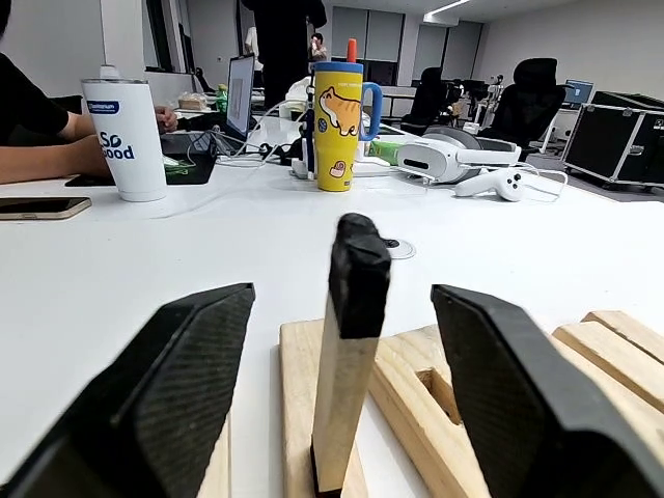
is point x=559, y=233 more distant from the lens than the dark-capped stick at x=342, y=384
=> Yep
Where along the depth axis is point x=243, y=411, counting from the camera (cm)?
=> About 18.5 centimetres
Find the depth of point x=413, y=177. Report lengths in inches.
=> About 29.0 inches
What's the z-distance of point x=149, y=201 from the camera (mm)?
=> About 508 millimetres
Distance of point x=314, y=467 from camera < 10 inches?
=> Yep
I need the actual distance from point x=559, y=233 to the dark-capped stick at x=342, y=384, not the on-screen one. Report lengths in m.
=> About 0.505 metres
